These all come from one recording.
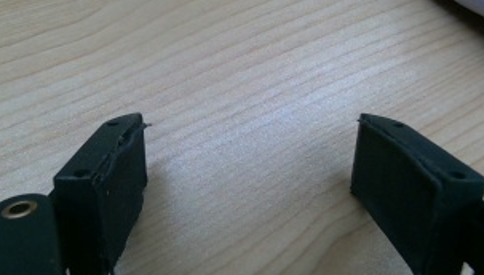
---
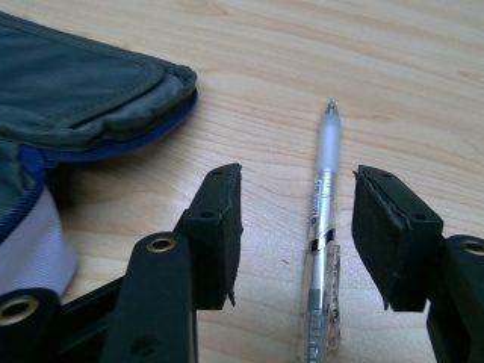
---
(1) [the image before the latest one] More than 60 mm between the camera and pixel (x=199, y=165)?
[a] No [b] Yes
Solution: [b]
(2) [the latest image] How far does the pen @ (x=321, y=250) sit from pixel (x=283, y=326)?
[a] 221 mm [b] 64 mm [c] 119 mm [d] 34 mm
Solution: [d]
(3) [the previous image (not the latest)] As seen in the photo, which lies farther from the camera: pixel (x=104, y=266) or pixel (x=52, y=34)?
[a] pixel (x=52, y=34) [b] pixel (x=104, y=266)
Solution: [a]
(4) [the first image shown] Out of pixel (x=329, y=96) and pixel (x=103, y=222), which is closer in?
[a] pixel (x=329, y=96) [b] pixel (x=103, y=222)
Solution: [b]
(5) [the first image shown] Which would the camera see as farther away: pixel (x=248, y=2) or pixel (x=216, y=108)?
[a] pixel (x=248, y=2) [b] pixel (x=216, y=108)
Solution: [a]
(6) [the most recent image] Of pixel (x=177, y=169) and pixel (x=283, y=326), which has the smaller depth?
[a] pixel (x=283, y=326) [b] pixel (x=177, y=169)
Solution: [a]
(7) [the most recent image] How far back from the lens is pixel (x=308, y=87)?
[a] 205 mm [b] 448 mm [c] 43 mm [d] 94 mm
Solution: [a]
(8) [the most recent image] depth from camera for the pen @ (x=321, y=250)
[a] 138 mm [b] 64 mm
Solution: [a]
